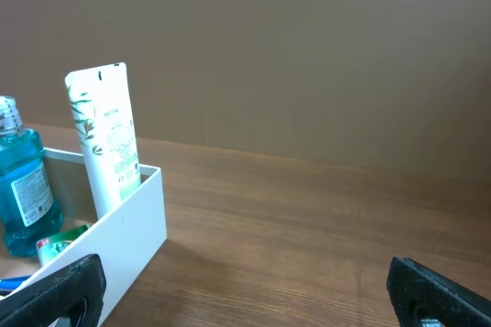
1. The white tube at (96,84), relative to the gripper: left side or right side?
left
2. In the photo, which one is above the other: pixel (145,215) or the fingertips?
pixel (145,215)
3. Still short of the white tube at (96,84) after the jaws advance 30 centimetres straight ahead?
no
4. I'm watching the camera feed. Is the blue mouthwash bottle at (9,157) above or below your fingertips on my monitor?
above
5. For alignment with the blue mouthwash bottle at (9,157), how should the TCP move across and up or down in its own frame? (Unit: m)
left: 0.242 metres and down: 0.046 metres
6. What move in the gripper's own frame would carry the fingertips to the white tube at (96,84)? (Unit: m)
left: 0.136 metres, up: 0.026 metres and forward: 0.185 metres
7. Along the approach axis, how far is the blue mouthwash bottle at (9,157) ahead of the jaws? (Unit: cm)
~19.2 centimetres
